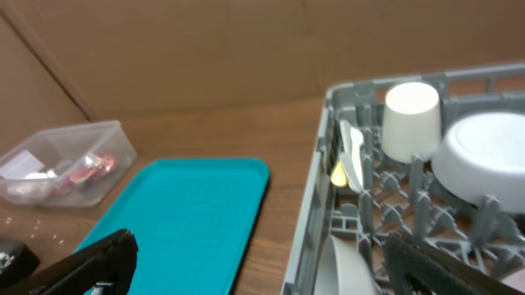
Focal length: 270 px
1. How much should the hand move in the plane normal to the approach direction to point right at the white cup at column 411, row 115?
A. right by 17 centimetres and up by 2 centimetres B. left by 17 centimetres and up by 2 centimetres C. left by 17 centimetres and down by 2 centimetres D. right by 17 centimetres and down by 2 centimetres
D.
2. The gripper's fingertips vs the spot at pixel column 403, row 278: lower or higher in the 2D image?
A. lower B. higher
B.
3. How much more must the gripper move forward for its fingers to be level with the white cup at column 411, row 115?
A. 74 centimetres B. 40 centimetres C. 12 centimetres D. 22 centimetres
D.
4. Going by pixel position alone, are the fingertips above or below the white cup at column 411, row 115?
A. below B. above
A.
